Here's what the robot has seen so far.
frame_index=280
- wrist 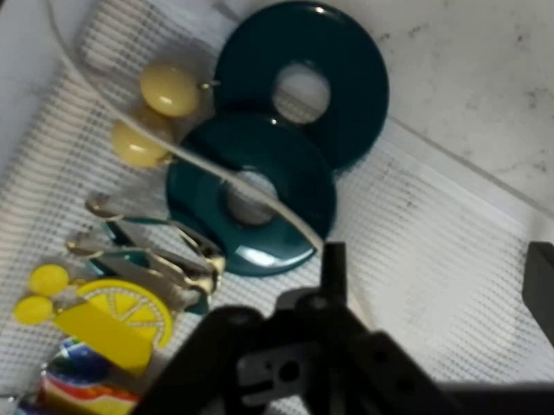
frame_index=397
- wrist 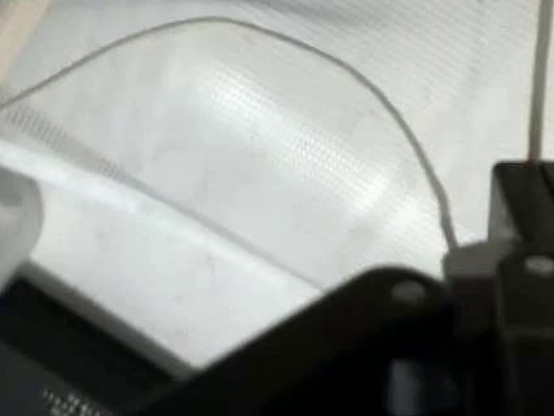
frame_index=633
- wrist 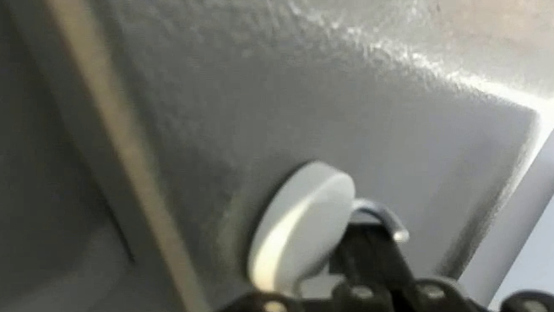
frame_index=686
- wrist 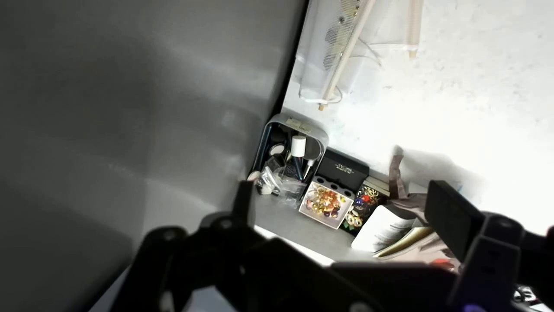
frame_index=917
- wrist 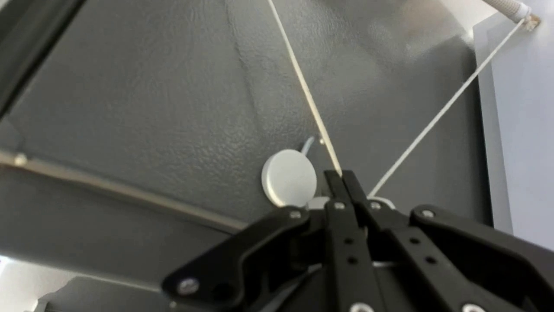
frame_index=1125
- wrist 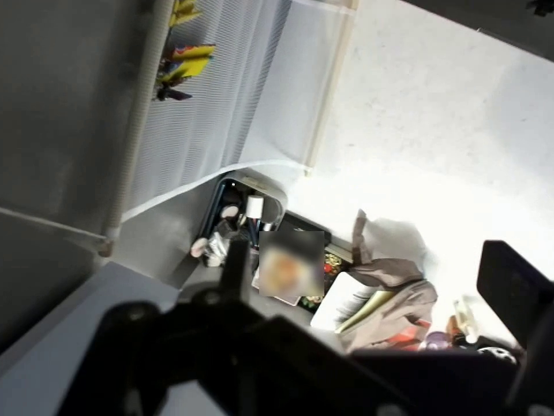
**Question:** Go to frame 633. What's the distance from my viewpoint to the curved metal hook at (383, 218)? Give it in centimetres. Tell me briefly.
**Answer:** Around 16.9 cm.

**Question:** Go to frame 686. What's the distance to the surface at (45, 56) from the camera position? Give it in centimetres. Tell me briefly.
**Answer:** Approximately 15.5 cm.

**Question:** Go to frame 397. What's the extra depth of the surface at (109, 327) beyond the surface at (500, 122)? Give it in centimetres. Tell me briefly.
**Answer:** I'd say 6.4 cm.

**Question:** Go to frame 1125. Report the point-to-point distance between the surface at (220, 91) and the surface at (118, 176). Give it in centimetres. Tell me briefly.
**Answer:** I get 22.8 cm.

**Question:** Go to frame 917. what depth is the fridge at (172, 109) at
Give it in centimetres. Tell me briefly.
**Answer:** 15.7 cm, roughly.

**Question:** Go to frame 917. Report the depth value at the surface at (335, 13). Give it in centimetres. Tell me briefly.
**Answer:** I'd estimate 25.5 cm.

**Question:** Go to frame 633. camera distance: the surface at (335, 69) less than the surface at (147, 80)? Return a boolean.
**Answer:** false

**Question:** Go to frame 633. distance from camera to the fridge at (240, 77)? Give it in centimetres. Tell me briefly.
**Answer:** About 10.8 cm from the camera.

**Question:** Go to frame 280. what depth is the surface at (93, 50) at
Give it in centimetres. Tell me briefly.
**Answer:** Roughly 16.3 cm from the viewpoint.

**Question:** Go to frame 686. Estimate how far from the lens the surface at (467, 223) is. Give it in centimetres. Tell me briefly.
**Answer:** About 12.6 cm from the camera.

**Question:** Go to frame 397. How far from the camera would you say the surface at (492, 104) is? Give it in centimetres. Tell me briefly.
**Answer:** The depth is 30.5 cm.

